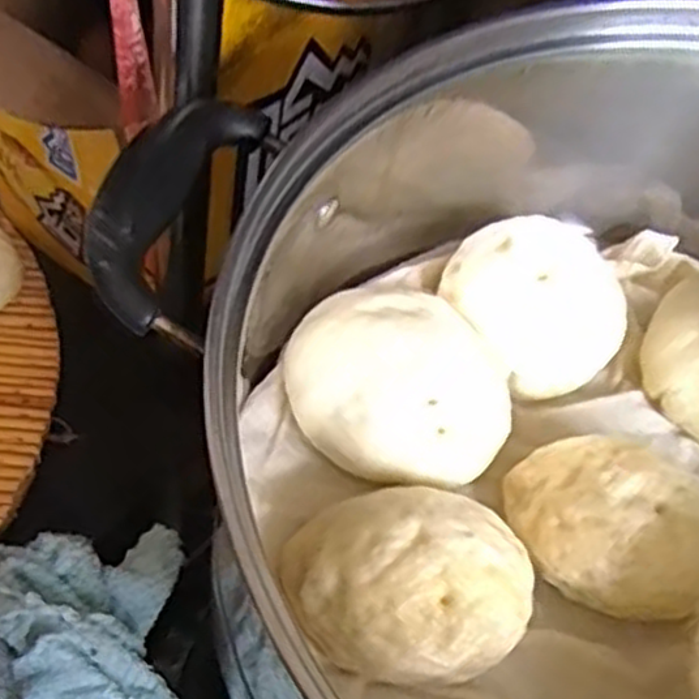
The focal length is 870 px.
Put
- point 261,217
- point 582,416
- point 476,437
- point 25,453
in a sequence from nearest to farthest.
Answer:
point 261,217
point 476,437
point 582,416
point 25,453

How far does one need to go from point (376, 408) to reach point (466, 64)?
139 millimetres

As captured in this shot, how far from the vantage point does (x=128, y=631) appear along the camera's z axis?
47.6 cm

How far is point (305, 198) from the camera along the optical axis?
34.5cm

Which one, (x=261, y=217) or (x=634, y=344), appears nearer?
(x=261, y=217)

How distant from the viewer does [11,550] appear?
0.50 metres

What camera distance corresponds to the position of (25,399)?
0.57 meters

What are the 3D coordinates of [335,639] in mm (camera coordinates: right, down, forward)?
(-4, 114, 336)

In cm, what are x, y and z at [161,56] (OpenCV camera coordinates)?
(-8.6, -12.9, 40.9)

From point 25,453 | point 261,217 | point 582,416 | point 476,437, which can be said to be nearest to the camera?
point 261,217

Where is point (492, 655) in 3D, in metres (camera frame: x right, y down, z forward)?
(0.055, 0.118, 0.340)

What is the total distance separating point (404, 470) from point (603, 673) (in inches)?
4.47

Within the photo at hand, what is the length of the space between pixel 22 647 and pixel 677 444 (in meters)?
0.35

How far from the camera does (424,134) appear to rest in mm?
401

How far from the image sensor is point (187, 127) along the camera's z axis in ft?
1.14

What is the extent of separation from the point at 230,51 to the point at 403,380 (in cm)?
21.3

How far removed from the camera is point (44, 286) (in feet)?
2.09

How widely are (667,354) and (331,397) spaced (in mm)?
163

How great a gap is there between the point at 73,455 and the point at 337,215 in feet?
0.94

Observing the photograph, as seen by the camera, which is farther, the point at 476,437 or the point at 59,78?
the point at 59,78

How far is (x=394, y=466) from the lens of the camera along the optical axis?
381 millimetres

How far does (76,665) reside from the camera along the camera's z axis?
0.44 meters

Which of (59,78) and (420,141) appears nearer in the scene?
(420,141)
